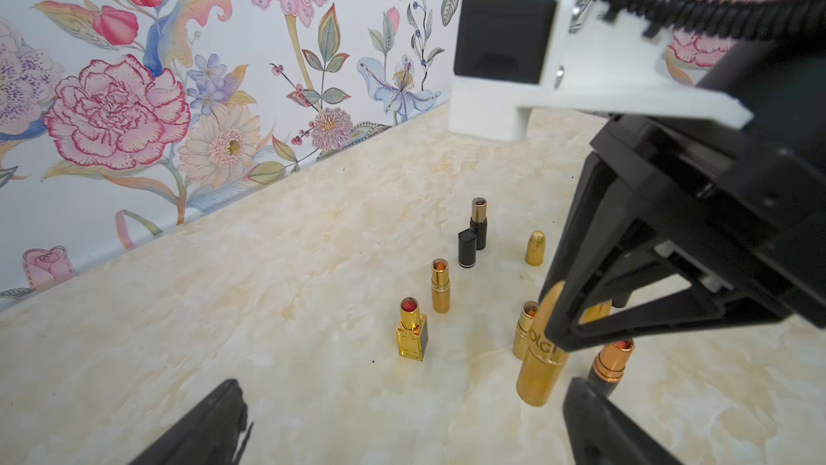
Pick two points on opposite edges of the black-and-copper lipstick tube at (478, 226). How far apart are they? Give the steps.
Physical size ≈ 6.0 cm
Edge pixels: (478, 197), (478, 249)
Size in the image = 249 - 197 = 52 px
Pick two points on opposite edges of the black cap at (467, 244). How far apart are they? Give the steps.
Physical size ≈ 4.4 cm
Edge pixels: (467, 229), (467, 267)
Size in the image = 267 - 229 = 38 px
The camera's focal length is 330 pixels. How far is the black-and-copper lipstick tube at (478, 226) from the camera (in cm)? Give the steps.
Distance = focal length * physical size / size in the image = 330 * 6.0 / 52 = 38.1 cm
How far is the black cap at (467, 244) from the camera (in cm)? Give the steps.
Distance = focal length * physical size / size in the image = 330 * 4.4 / 38 = 38.2 cm
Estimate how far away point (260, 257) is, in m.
0.43
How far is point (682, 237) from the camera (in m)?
0.10
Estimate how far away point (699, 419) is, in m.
0.25
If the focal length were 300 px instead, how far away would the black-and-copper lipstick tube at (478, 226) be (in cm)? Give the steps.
Distance = focal length * physical size / size in the image = 300 * 6.0 / 52 = 34.6 cm
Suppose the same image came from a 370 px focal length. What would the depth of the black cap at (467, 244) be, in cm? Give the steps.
Distance = focal length * physical size / size in the image = 370 * 4.4 / 38 = 42.8 cm
